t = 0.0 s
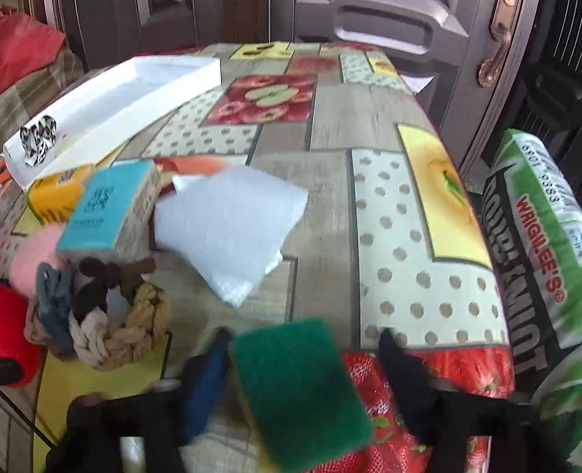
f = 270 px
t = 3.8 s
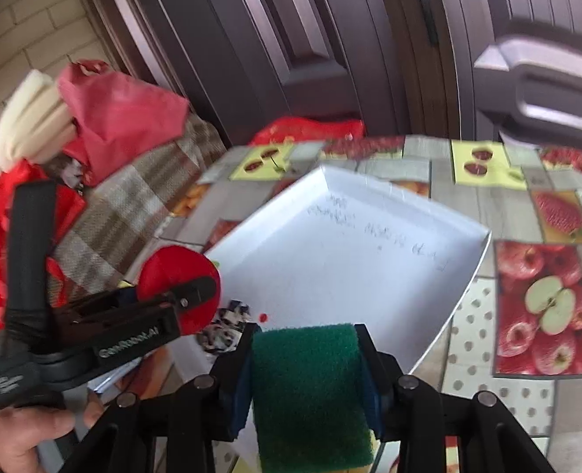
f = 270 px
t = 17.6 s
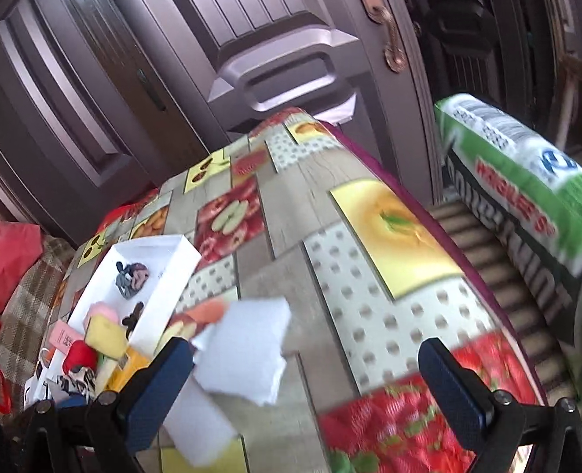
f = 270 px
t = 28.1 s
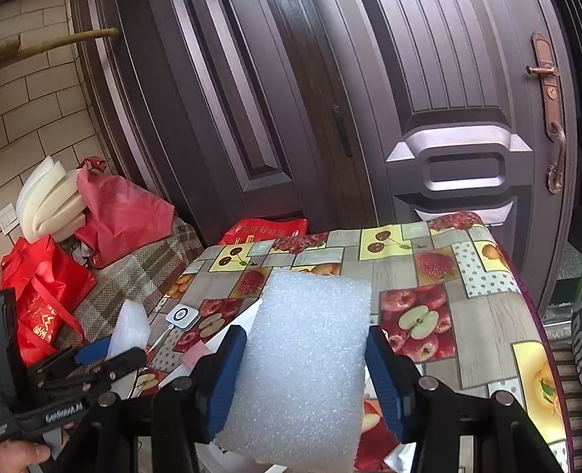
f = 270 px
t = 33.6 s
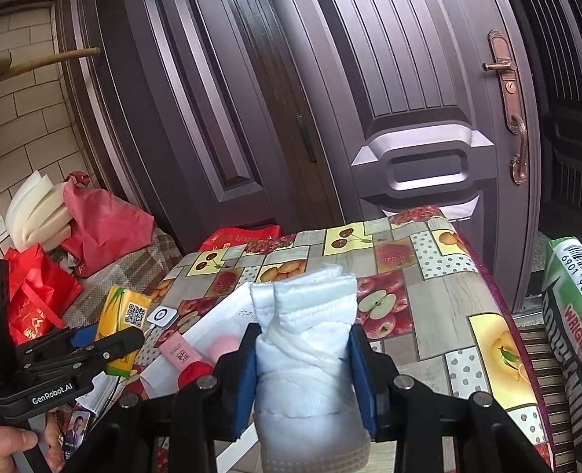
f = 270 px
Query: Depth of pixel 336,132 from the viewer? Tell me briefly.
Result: 32.5in.
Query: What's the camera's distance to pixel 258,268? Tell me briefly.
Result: That's 26.1in.
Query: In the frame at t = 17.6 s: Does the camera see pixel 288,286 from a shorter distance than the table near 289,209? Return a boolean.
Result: true
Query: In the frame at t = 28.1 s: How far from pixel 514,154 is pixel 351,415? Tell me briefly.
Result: ~36.1in
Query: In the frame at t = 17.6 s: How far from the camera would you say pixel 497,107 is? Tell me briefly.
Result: 42.9in, roughly.
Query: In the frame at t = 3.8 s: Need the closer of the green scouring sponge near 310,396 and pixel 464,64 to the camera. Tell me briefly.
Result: Looks like the green scouring sponge near 310,396.
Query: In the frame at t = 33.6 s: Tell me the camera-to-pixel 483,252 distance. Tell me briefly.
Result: About 34.4in.
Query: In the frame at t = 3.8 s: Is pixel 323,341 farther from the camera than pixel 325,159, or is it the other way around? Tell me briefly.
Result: Pixel 325,159 is deeper.
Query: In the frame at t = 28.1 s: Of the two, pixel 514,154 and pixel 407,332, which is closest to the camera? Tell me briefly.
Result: Pixel 407,332 is closest.
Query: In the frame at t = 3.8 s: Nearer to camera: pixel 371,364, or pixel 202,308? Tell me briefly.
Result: Pixel 371,364.
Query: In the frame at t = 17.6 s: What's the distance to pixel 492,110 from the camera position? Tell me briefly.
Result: Pixel 492,110 sits about 13.2in away.
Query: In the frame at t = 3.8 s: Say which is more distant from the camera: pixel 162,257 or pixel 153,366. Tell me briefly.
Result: Pixel 153,366, it's more distant.
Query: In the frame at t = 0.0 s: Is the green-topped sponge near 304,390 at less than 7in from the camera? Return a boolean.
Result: true
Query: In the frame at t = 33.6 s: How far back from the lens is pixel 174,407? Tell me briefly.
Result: 2.4in from the camera.
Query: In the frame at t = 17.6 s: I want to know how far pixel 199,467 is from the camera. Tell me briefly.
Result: Looks like 6.2in.
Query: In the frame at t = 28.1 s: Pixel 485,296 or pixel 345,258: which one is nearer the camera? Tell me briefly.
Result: That would be pixel 485,296.
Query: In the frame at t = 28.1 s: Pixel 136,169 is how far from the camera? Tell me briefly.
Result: Approximately 33.9in.
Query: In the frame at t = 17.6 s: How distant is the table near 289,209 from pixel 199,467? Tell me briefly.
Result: About 11.4in, straight-line.
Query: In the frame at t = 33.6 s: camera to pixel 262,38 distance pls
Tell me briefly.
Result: Roughly 24.1in.
